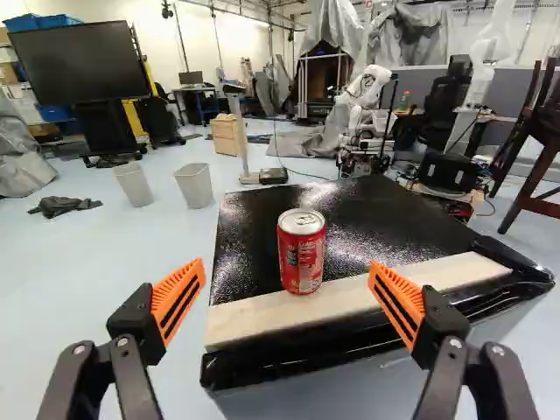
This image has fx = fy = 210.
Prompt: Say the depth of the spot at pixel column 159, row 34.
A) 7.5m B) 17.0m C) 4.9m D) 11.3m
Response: C) 4.9m

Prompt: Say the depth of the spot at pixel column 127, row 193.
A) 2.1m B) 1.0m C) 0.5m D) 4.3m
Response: A) 2.1m

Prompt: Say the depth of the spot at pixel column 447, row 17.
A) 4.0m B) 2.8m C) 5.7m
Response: B) 2.8m

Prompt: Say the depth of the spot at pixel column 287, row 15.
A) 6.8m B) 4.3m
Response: A) 6.8m

